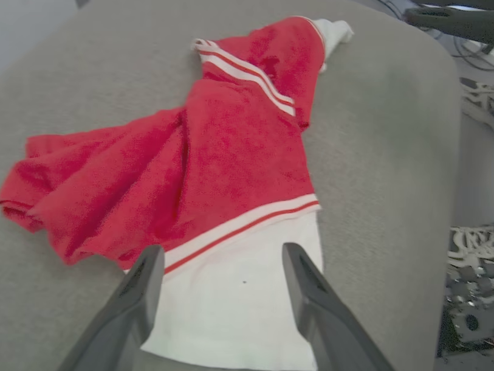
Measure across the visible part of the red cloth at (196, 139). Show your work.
True size: about 28.9 cm
Edge pixels: (7, 217), (313, 92)
Apparent size = sqrt((313 - 7)^2 + (217 - 92)^2) = 331 px
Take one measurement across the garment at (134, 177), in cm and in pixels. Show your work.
True size: about 23.8 cm
Edge pixels: (15, 164), (316, 198)
Apparent size = sqrt((316 - 15)^2 + (198 - 164)^2) = 303 px
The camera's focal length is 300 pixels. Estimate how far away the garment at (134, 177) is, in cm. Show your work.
Distance = focal length * true size / apparent size = 300 * 23.8 / 303 = 23.6 cm
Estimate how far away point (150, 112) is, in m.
0.298
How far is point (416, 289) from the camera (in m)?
0.244
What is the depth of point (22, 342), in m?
0.194
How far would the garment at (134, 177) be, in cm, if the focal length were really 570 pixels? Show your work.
Distance = focal length * true size / apparent size = 570 * 23.8 / 303 = 44.8 cm
